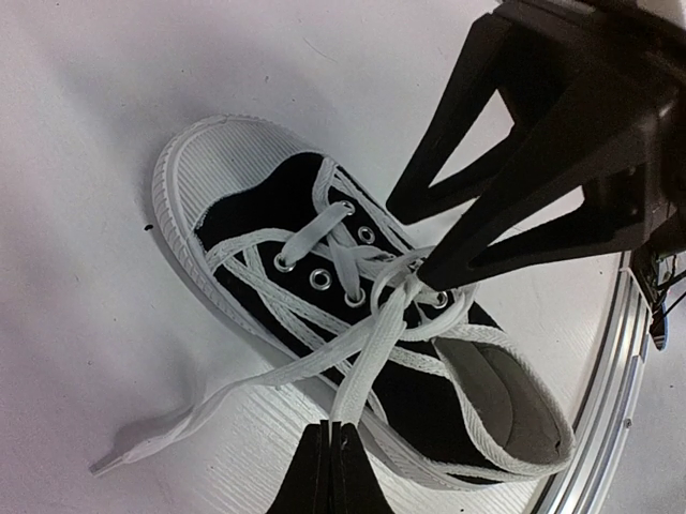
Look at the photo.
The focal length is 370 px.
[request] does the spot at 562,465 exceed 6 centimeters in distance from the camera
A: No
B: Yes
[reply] B
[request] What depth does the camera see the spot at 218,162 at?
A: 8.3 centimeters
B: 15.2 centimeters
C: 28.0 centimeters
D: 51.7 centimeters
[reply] B
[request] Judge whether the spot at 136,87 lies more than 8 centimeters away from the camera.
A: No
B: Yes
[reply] B
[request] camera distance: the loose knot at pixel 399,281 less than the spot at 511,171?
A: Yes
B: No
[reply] B
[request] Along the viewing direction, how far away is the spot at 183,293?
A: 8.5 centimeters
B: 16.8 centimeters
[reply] B
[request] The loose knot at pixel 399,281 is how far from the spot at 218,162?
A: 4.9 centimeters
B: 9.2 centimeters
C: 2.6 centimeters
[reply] B
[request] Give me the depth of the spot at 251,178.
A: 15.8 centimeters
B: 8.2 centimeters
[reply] A
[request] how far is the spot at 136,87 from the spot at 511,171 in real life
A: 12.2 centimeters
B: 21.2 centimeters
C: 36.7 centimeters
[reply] B
